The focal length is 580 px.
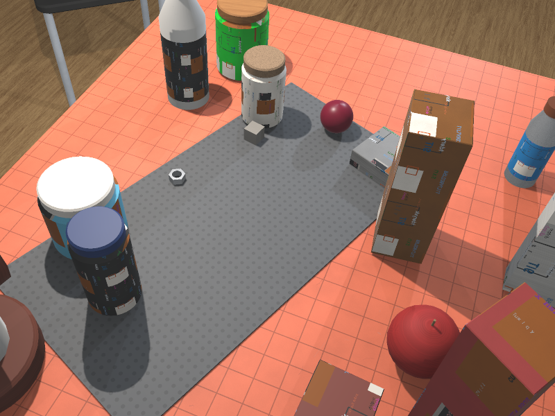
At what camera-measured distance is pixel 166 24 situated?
772 mm

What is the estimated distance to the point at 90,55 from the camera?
96.50 inches

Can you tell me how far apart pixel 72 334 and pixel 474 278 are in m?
0.473

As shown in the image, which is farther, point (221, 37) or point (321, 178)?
point (221, 37)

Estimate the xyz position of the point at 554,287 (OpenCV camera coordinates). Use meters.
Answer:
(0.317, 0.091, 0.664)

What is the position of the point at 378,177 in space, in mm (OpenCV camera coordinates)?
(137, -42, 790)

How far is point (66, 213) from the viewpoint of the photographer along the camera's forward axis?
622mm

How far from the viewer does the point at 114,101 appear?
88.0 cm

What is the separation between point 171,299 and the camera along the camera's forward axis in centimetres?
66.6

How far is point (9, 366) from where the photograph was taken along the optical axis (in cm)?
56.9

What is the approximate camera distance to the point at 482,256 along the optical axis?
28.84 inches

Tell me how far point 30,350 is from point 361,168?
0.470 metres

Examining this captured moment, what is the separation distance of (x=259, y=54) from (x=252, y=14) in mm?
85

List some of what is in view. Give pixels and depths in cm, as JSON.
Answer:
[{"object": "box", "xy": [423, 174], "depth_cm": 60.3}, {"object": "jar", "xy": [263, 85], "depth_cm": 78.8}, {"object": "ball", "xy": [336, 116], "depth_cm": 82.2}]

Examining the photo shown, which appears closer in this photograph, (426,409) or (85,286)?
(426,409)

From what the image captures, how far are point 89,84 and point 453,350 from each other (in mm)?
2158

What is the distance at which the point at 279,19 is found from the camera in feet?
3.428

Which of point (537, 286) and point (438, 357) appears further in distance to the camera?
point (537, 286)
